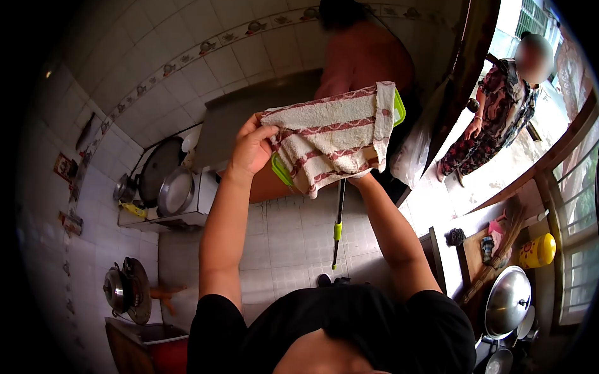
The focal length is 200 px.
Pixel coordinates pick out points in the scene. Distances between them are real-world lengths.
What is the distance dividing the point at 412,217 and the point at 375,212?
128.7cm

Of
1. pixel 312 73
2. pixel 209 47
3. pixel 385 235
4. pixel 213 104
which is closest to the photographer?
pixel 385 235

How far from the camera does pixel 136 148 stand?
1.587m

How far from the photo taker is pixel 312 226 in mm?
1571

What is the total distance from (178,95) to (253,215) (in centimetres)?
122.6

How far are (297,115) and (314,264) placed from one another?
133.3 centimetres

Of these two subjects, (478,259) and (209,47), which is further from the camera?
(209,47)

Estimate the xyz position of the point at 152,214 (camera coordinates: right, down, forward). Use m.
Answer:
(-1.186, 0.209, 1.214)

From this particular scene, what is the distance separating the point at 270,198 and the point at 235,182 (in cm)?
142.5

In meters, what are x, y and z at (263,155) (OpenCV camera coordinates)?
(-0.066, -0.058, 0.355)

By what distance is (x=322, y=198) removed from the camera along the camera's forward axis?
1.725m

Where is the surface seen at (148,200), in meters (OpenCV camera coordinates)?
(-1.308, 0.103, 1.299)

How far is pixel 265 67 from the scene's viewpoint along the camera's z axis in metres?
1.128

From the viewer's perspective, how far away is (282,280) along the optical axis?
4.719 ft

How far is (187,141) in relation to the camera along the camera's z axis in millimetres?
1337

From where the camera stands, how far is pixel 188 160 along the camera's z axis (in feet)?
4.047

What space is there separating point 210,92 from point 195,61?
0.965ft

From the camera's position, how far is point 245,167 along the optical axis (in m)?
0.326

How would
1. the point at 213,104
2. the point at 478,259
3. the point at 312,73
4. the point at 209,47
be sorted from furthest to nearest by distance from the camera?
1. the point at 312,73
2. the point at 213,104
3. the point at 209,47
4. the point at 478,259

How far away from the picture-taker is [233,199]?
328 mm

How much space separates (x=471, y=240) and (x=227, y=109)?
1.862 m
